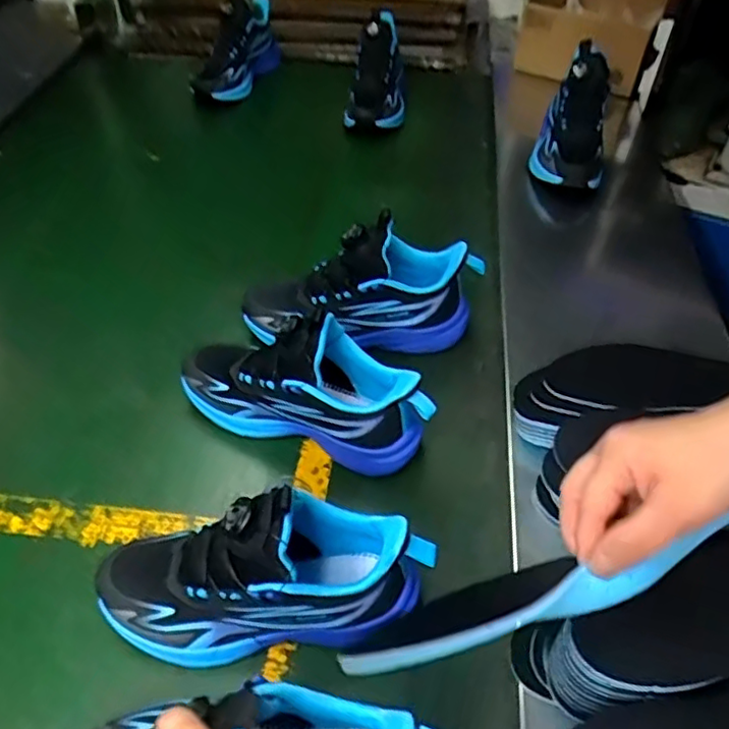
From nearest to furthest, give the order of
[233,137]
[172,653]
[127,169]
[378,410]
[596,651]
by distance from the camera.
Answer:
[596,651], [172,653], [378,410], [233,137], [127,169]

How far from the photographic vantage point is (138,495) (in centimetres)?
59.1

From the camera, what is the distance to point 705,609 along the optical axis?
1.306ft

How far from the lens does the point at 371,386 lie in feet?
1.971

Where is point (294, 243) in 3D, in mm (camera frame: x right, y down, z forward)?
(-172, -298, 1560)

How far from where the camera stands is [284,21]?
1.632 metres

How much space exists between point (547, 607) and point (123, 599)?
0.310 metres

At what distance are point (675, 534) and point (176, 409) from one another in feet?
1.617

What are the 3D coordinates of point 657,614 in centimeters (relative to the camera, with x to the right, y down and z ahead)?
(18.4, 15.7, 39.6)

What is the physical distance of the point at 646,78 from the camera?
1198 millimetres

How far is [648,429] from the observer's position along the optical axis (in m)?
0.323

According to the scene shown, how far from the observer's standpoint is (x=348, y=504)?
0.579 meters

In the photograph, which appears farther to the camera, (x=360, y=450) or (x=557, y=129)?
(x=557, y=129)

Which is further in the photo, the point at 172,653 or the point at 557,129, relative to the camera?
the point at 557,129

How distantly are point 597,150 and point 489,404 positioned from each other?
0.467 meters

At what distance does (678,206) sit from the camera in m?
1.251

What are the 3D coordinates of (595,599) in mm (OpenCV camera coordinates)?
(121, 123, 330)

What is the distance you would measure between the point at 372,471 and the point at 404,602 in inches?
5.59

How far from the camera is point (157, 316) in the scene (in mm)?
753

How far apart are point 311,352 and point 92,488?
0.268 m

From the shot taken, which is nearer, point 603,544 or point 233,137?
point 603,544

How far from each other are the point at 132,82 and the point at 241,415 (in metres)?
1.315

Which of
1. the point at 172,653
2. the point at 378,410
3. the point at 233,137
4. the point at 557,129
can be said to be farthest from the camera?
the point at 233,137
